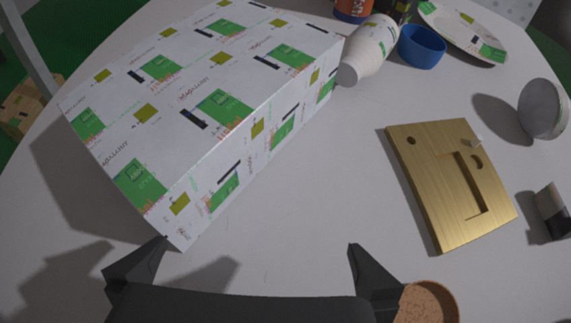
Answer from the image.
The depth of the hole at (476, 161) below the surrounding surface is 0.5 cm.
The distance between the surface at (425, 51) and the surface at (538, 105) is 18.0 cm.
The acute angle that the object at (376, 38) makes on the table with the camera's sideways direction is 57°.
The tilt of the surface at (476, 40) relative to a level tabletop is 0°.
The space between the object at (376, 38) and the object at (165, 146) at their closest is 1.4 cm.
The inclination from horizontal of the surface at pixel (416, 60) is 80°.
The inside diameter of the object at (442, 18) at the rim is 19.6 cm.
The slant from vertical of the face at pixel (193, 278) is 90°.
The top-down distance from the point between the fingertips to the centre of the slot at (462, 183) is 20.0 cm.
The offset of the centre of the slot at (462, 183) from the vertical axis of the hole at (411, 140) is 6.7 cm.
